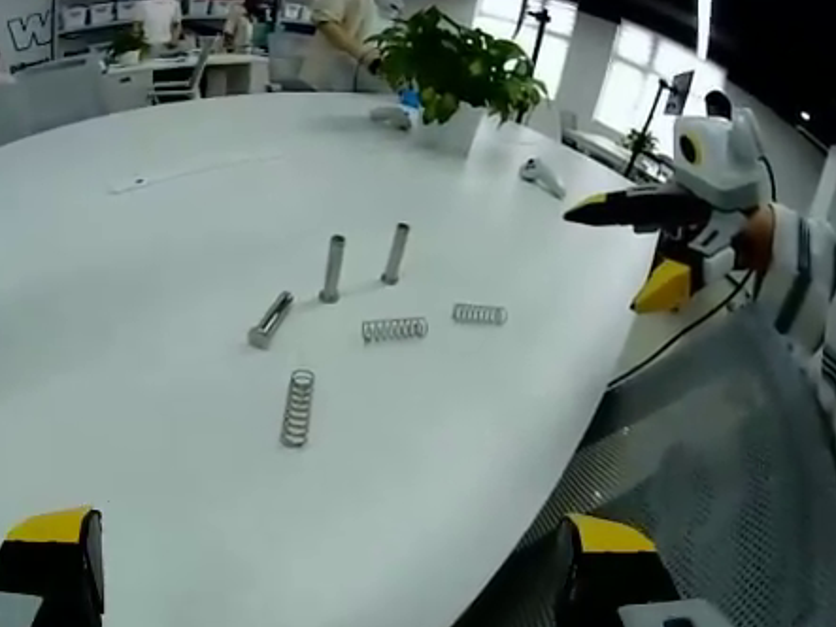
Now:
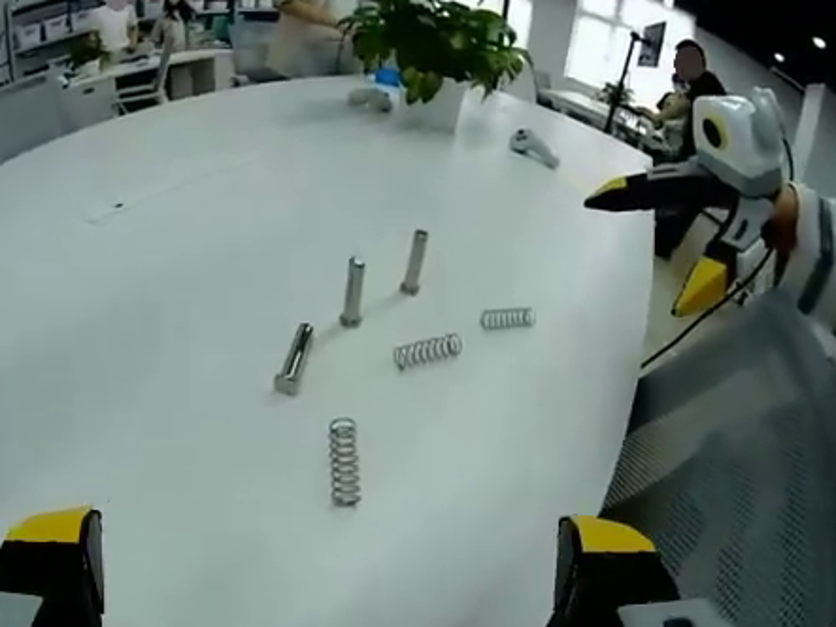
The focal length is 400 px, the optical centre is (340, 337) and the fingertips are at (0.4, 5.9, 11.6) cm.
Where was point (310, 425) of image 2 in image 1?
[274, 376]
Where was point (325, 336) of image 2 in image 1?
[303, 306]
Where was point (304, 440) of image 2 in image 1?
[266, 387]
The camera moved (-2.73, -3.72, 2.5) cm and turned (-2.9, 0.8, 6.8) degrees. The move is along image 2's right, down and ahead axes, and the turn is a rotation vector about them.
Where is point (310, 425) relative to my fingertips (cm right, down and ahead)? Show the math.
In image 1: (274, 376)
Lens distortion: small
With the camera's turn undone = (274, 376) rotated by (2.9, -0.8, -6.8) degrees = (272, 364)
Disparity in y = 364 - 425 = -61 px
Pixels from centre = 364 - 337 = 27 px
Depth = (focal length * move down - pixels from centre * move ahead) / disparity = (400 * (-3.72) - 27 * 2.5) / (-61) = (-1488 - 67.5) / (-61) = -1555.5 / (-61) = 25.5 cm
Right of the camera ~ -2.0 cm
Down from the camera ~ 5.8 cm
From the fingertips = (right, down, depth) - fingertips = (-2.0, 5.8, 25.5) - (0.4, 5.9, 11.6) = (-2.4, -0.1, 13.9) cm
If I closed now, would that point be between the fingertips? no
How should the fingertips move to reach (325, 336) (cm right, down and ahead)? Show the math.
In image 1: (303, 306)
Lens distortion: small
With the camera's turn undone = (303, 306) rotated by (2.9, -0.8, -6.8) degrees = (293, 290)
Disparity in y = 290 - 336 = -46 px
Pixels from centre = 290 - 337 = -47 px
Depth = (focal length * move down - pixels from centre * move ahead) / disparity = (400 * (-3.72) - (-47) * 2.5) / (-46) = (-1488 - (-117.5)) / (-46) = -1370.5 / (-46) = 29.8 cm
Right of the camera = (x - centre x) * depth / focal length = (325 - 340) * 29.8 / 400 = -1.1 cm
Down from the camera = (y - centre y) * depth / focal length = (336 - 337) * 29.8 / 400 = -0.1 cm
From the fingertips = (right, down, depth) - fingertips = (-1.1, -0.1, 29.8) - (0.4, 5.9, 11.6) = (-1.5, -6.0, 18.2) cm
If I closed now, would that point be between the fingertips? no
